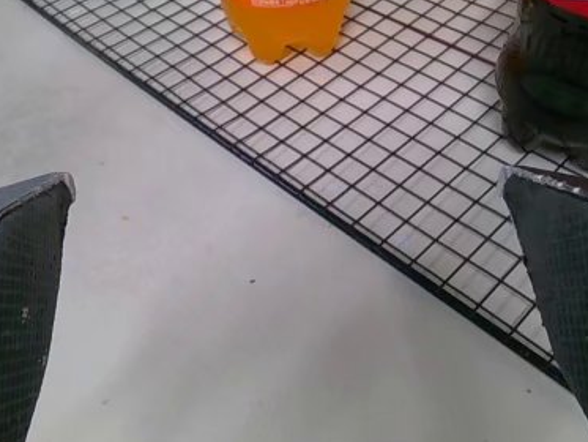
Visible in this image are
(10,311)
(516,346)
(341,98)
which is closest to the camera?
(10,311)

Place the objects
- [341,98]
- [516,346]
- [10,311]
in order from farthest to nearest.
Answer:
1. [341,98]
2. [516,346]
3. [10,311]

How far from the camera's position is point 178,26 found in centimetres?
31.4

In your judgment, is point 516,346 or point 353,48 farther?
point 353,48

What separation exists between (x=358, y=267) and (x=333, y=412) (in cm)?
5.1

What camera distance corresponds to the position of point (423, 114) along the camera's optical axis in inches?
10.38

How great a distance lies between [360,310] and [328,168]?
2.47 inches

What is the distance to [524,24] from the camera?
0.704 feet

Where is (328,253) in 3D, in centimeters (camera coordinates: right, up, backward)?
(1.2, -1.1, -22.2)

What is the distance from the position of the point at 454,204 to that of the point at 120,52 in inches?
7.11

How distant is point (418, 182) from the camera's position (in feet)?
0.790

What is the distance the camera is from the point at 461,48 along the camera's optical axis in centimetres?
29.1

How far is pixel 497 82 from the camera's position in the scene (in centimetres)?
24.2

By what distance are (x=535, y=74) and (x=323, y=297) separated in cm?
10.7

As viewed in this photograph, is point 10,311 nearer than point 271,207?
Yes

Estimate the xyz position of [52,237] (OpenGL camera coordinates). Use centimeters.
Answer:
(-3.5, -0.2, -8.9)

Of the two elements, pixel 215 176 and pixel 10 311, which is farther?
pixel 215 176

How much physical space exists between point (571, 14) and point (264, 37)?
0.129 metres

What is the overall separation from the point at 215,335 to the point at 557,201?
136mm

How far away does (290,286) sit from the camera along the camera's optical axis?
21.5cm

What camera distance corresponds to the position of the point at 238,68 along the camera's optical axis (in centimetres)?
28.9

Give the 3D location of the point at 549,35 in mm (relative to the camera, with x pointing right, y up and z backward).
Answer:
(84, 61, -206)

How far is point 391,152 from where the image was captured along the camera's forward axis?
0.822 feet
